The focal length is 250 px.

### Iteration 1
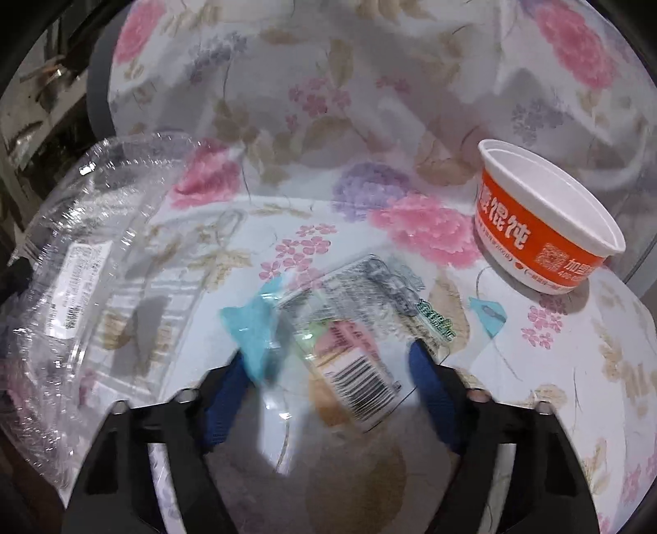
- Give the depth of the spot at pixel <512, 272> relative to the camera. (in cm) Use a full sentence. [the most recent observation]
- In camera coordinates, the spot at pixel <512, 272> has a depth of 14.6 cm.
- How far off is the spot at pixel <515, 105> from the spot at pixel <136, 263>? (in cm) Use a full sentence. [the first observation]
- In the real scene, the spot at pixel <136, 263> and the spot at pixel <515, 105> are separated by 37.1 cm, point to point.

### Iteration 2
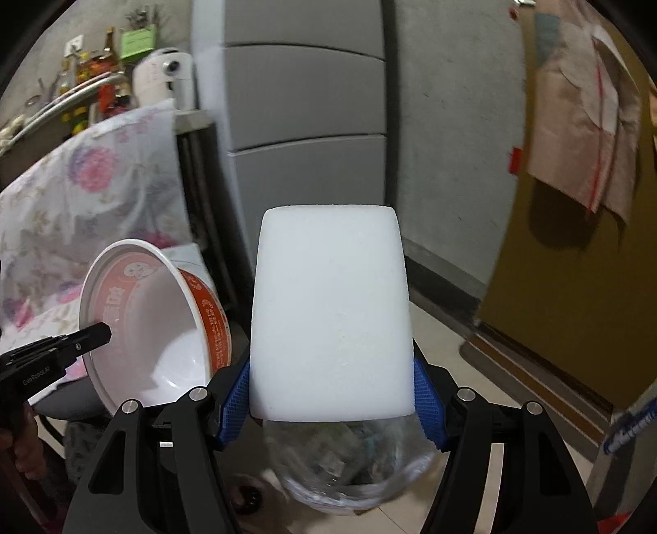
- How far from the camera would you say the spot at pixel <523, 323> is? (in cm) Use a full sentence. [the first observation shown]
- In camera coordinates, the spot at pixel <523, 323> has a depth of 13.3 cm.
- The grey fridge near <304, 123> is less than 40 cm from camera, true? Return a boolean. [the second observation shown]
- false
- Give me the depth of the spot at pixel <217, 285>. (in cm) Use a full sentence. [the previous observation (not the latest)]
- In camera coordinates, the spot at pixel <217, 285> has a depth of 15.3 cm.
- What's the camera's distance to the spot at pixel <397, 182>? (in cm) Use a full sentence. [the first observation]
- Seen from the camera, the spot at pixel <397, 182> lies at a depth of 23.3 cm.
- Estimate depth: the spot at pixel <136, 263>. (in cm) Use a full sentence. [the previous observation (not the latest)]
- Along the camera's viewing axis, the spot at pixel <136, 263> is 18.5 cm out.
